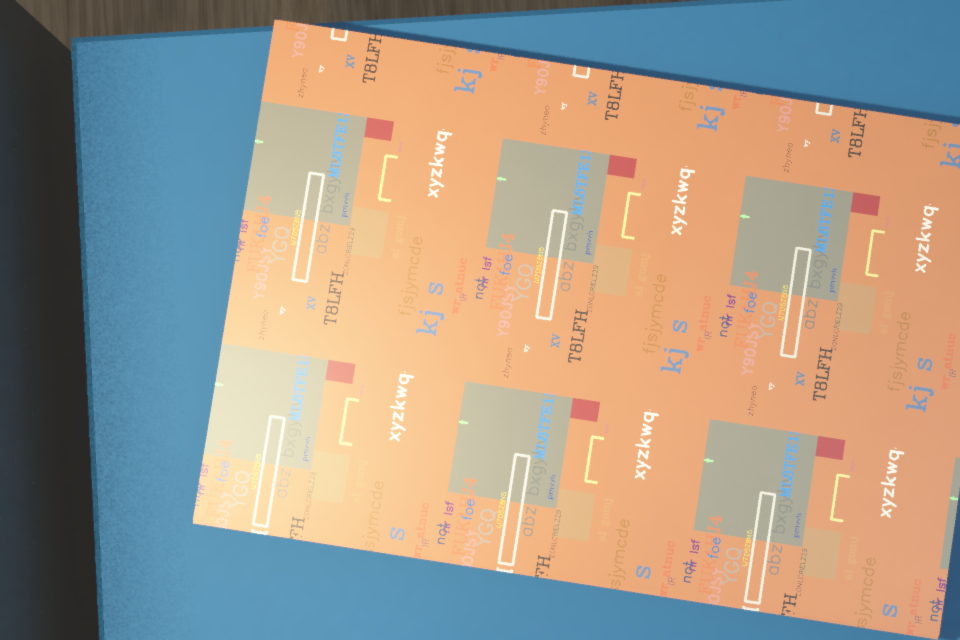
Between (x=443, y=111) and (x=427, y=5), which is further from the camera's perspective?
(x=427, y=5)

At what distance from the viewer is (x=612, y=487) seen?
1.741ft

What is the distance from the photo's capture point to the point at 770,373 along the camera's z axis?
1.747 feet

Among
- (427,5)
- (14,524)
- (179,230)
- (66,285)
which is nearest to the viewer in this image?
(14,524)

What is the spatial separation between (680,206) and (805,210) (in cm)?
3.7

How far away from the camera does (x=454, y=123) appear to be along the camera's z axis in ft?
1.761

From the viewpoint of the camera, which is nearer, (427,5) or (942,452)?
(942,452)

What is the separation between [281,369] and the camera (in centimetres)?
53.3

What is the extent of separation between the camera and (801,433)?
0.531 m

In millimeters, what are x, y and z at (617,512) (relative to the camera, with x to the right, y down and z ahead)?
(40, 56, 530)

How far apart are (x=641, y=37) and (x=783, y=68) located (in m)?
0.044

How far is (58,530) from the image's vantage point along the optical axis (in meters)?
0.558

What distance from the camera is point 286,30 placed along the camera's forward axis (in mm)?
538

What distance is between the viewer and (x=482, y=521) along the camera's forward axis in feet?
1.739

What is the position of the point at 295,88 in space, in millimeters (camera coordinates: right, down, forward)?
(-54, -68, 537)

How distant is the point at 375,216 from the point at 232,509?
95 mm

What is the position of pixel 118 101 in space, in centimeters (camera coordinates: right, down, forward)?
(-10.9, -6.6, 55.0)

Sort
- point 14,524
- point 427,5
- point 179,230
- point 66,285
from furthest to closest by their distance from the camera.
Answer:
point 427,5 > point 66,285 > point 179,230 > point 14,524

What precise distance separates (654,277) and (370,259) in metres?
0.083

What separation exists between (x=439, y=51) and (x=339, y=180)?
0.048 meters

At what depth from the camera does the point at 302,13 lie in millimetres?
1299

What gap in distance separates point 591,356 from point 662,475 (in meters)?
0.040

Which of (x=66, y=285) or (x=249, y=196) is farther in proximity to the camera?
(x=66, y=285)
